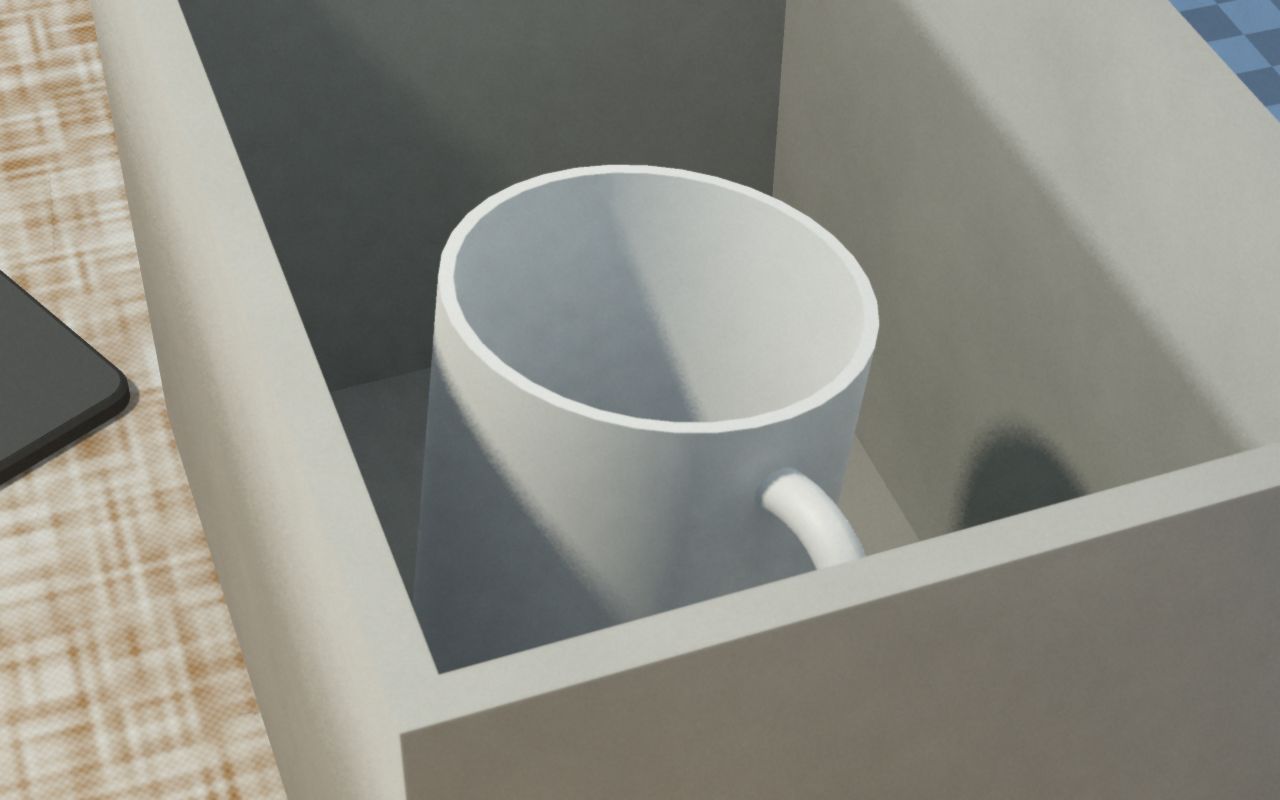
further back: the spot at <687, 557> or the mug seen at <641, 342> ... mug seen at <641, 342>
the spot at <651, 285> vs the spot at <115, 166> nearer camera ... spot at <651, 285>
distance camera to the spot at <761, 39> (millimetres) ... 657
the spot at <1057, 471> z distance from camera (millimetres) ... 553
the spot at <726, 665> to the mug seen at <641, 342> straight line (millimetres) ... 190
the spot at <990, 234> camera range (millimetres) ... 557
